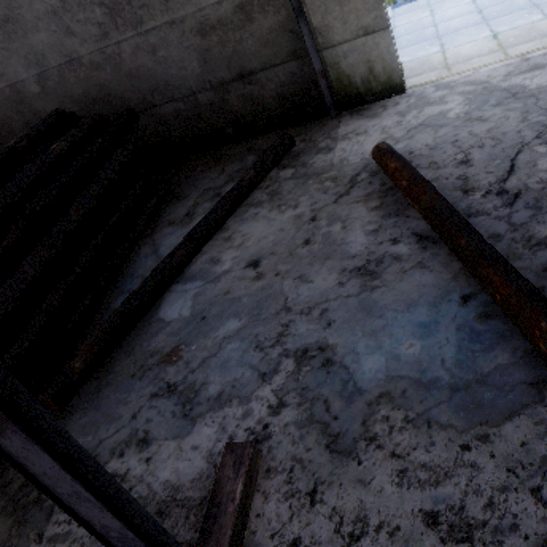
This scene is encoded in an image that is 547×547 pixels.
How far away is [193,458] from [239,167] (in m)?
5.70

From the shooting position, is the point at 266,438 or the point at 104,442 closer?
the point at 266,438

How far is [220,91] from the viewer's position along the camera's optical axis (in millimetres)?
9398

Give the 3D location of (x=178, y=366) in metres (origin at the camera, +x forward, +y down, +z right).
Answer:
(5.53, 0.96, -0.99)

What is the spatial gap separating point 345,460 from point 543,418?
1437 millimetres

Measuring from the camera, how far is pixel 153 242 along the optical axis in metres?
8.04

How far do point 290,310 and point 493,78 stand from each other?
548cm

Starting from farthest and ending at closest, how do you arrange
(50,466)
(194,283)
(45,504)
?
(194,283)
(45,504)
(50,466)

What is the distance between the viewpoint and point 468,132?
6.91 m

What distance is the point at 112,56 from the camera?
9.34m

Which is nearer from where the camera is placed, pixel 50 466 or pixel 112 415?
pixel 50 466

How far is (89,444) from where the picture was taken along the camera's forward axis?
16.9 feet

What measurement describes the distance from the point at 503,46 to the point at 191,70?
5.82 m

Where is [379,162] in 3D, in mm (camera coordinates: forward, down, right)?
(6769, -1523, 1451)

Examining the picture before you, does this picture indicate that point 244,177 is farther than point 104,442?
Yes

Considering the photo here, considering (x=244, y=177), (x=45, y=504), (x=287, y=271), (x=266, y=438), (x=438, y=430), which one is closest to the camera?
(x=438, y=430)

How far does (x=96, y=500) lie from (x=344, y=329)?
9.98 ft

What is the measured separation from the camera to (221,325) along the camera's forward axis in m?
5.77

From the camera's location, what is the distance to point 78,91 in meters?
9.94

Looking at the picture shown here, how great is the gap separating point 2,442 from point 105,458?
9.71ft

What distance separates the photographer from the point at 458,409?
3869mm

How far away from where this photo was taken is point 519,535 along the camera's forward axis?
3113mm

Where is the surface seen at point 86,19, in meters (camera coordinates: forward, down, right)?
(8.97, -4.58, -3.34)
